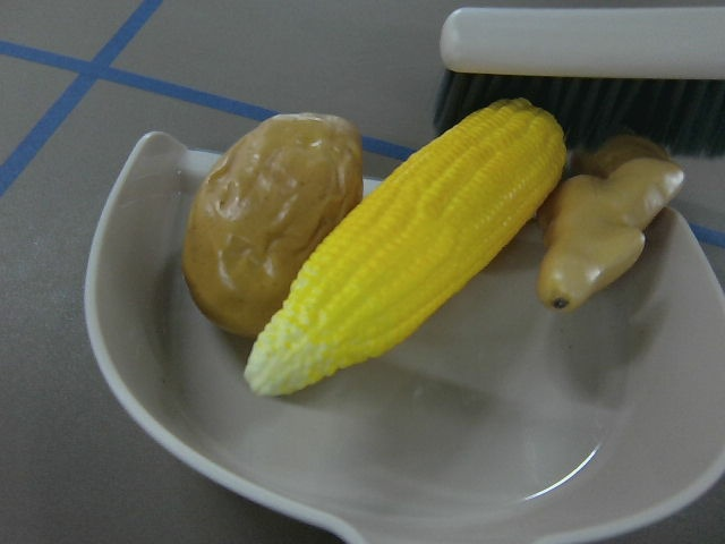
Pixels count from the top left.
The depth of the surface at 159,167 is 247 millimeters.
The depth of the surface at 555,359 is 219 millimeters.
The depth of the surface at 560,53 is 203 millimeters.
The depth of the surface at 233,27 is 310 millimeters.
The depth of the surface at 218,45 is 300 millimeters.
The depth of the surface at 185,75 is 284 millimeters.
